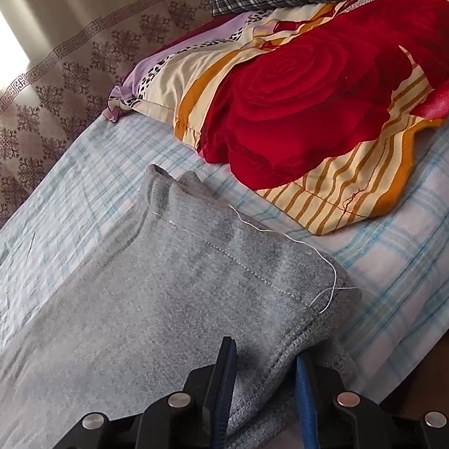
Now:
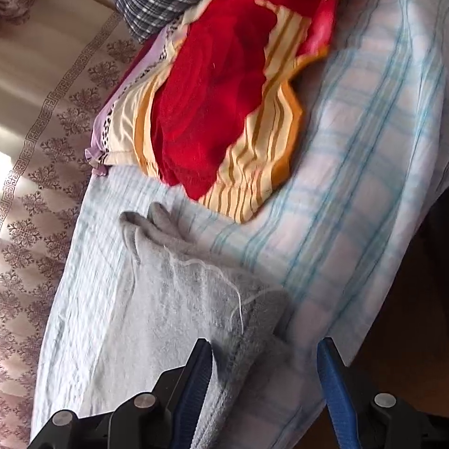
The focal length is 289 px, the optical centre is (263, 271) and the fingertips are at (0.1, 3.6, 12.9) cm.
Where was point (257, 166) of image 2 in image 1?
[359, 190]
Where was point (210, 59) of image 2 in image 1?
[343, 70]
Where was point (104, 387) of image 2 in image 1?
[44, 332]
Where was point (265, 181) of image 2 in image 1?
[365, 207]
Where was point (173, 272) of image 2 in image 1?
[236, 235]
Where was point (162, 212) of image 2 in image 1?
[199, 183]
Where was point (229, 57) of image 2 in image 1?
[363, 80]
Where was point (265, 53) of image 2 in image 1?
[392, 95]
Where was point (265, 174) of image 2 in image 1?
[368, 201]
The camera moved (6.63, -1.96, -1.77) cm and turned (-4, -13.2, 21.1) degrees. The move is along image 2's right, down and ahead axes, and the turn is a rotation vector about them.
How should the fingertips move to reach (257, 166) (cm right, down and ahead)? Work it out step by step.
Match in image 1: (359, 190)
Lens distortion: small
Corrected for the turn = (359, 190) rotated by (4, 13.2, -21.1) degrees = (397, 112)
Shift in x = 397 - 257 = 140 px
Pixels from centre = 397 - 263 = 134 px
Depth = (focal length × move right - pixels from centre × move ahead) / shift = (289 × 6.63 - 134 × (-1.77)) / 140 = (1916.07 - (-237.18)) / 140 = 2153.25 / 140 = 15.4 cm
Right of the camera ≈ -0.3 cm
Down from the camera ≈ -5.9 cm
From the fingertips = (right, down, depth) - fingertips = (-0.3, -5.9, 15.4) - (0.1, 3.6, 12.9) = (-0.4, -9.5, 2.5) cm
Between the fingers? no
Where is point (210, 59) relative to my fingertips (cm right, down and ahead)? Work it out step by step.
Match in image 1: (343, 70)
Lens distortion: too large to triangulate
Depth by eye ≈ 15.1 cm
Right of the camera ≈ -3.5 cm
Down from the camera ≈ -14.1 cm
From the fingertips = (right, down, depth) - fingertips = (-3.5, -14.1, 15.1) - (0.1, 3.6, 12.9) = (-3.6, -17.7, 2.2) cm
Between the fingers? no
